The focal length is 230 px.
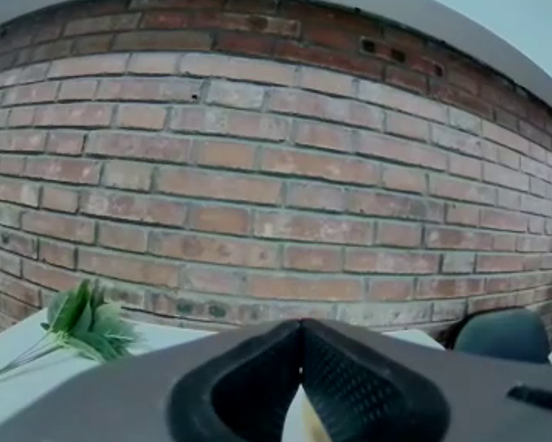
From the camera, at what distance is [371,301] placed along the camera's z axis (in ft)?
1.46

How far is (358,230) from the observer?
0.43m

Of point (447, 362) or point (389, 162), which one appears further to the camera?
point (389, 162)

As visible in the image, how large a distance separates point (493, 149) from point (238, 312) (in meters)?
0.72

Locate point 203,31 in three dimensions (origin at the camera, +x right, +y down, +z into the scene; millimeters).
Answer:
(-156, -385, 390)

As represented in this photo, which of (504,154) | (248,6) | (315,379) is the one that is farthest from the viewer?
(504,154)

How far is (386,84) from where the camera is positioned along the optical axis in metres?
0.42

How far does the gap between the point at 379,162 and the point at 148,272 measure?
1.628ft

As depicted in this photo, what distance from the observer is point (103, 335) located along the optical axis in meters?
0.28

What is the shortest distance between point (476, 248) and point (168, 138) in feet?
2.38

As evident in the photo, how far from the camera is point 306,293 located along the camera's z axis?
436 millimetres

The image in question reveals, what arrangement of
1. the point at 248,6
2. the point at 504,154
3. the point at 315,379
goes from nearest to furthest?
the point at 315,379
the point at 248,6
the point at 504,154

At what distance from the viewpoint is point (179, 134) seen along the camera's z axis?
1.327ft

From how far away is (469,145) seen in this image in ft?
1.43

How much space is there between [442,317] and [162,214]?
2.135ft

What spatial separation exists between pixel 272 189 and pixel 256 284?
0.18 metres

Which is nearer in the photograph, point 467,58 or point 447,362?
point 447,362

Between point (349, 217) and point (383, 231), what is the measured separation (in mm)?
78

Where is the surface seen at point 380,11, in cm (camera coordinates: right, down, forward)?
(20.6, -42.8, 34.5)

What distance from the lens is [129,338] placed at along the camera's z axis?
0.31 metres

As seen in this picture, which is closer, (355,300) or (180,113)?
(180,113)

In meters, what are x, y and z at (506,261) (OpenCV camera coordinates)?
(0.620, 0.120, 0.464)

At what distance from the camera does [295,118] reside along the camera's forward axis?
414mm
